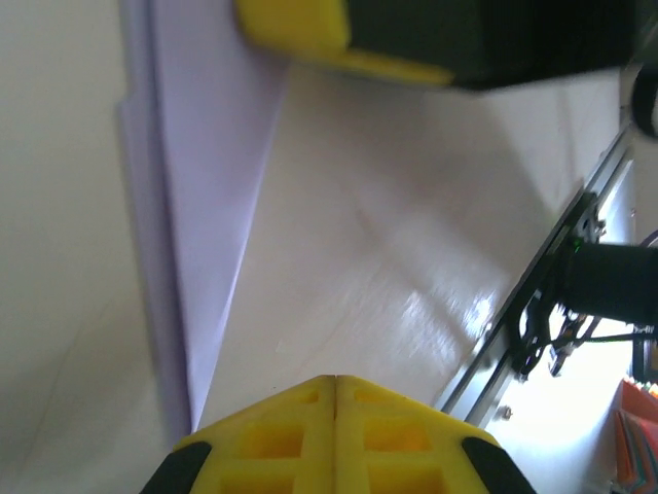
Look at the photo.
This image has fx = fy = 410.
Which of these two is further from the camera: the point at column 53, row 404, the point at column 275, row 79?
point at column 275, row 79

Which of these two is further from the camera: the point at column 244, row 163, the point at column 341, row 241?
point at column 341, row 241

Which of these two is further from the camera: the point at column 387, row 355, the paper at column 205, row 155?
point at column 387, row 355

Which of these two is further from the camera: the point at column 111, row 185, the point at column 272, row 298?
point at column 272, row 298

